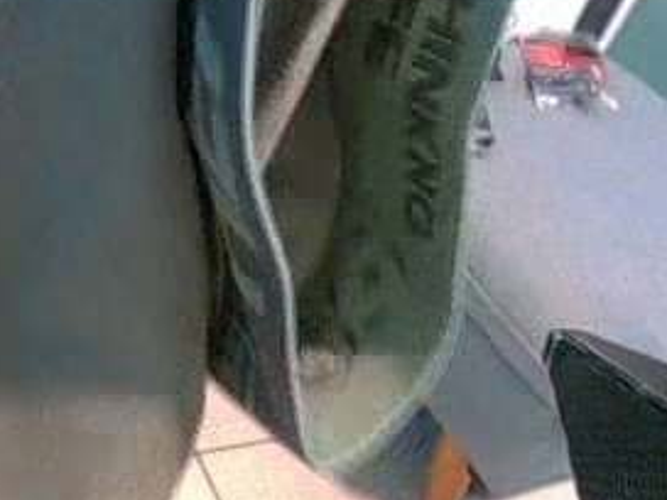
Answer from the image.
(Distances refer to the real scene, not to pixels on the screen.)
Between pixel x=589, y=82 and pixel x=565, y=50, what's the distance? Use a full sentence.
The vector from pixel x=589, y=82 to pixel x=565, y=50 has a length of 3.4 inches.
pixel x=646, y=268 further from lens than pixel x=589, y=82
nope
Figure out whether pixel x=567, y=204 or pixel x=565, y=50 is nearer the camera. Use a full sentence.
Pixel x=565, y=50 and pixel x=567, y=204 differ in depth, and the closer of them is pixel x=567, y=204.
Camera-to-pixel x=548, y=207 range? Use a full sentence.
In camera coordinates, pixel x=548, y=207 has a depth of 36.9 inches.
How far back from the lens is pixel x=602, y=162? Use a full sentence.
Pixel x=602, y=162 appears at a camera distance of 40.7 inches.
What is the depth value of pixel x=570, y=82? Use a full sentence.
Relative to the camera, pixel x=570, y=82 sits at a depth of 44.3 inches.
If you stretched a string from pixel x=646, y=268 straight to pixel x=570, y=82, how long would it be? Use a full sentence.
The estimated distance from pixel x=570, y=82 to pixel x=646, y=268 is 11.4 inches.
